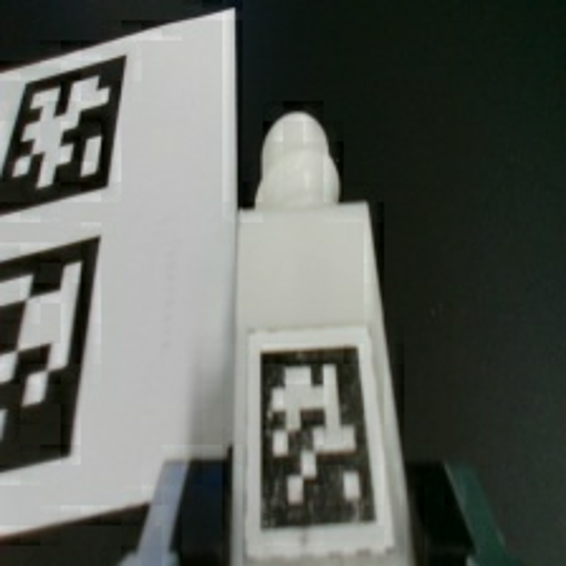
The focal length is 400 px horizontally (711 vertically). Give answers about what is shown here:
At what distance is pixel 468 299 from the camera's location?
0.120 meters

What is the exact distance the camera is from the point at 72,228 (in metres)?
0.149

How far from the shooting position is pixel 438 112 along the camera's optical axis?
0.149 m

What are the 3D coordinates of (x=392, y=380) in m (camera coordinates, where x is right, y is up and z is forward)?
(0.030, -0.016, 0.114)

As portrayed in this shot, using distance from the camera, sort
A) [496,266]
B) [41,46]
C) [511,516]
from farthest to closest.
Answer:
[41,46] → [496,266] → [511,516]

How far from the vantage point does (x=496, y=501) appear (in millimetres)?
100

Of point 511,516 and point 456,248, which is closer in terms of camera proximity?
point 511,516

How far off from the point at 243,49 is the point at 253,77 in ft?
0.042

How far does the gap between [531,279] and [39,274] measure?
16.4 centimetres

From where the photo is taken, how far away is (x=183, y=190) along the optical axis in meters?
0.149

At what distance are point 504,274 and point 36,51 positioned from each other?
0.211 metres

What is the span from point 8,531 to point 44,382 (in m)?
0.026

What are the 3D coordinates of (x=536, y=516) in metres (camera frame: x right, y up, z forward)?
(0.061, -0.033, 0.098)

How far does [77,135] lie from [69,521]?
0.315 feet

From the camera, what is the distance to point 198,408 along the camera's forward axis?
4.63 inches

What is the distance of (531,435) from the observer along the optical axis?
0.343 ft

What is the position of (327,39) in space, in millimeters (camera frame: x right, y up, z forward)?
(17, 58, 171)

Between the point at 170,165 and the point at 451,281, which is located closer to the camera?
the point at 451,281

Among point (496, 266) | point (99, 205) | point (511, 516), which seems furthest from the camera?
point (99, 205)

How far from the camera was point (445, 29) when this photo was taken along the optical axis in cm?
16.5

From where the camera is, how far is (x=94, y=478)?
0.114m

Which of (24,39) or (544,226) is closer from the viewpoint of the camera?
(544,226)

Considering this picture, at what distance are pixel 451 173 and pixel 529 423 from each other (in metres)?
0.054
